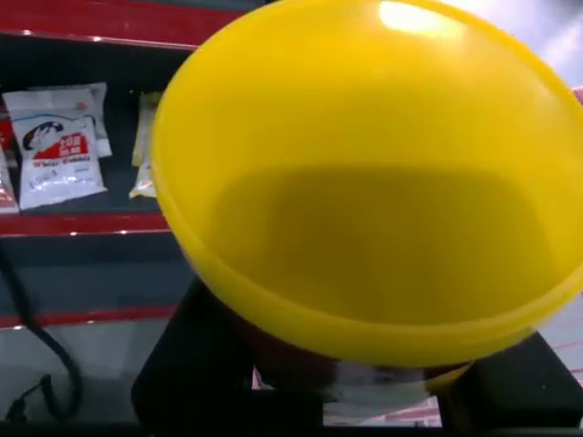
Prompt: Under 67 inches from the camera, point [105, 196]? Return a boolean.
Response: true

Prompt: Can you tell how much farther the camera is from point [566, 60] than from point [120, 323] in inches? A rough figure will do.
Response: 50 inches

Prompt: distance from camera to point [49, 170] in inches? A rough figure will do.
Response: 28 inches

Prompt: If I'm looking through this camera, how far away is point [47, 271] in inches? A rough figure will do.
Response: 40 inches

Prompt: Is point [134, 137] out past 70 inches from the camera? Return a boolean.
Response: false

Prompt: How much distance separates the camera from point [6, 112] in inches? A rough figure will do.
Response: 29 inches

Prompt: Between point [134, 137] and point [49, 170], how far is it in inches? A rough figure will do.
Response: 6 inches

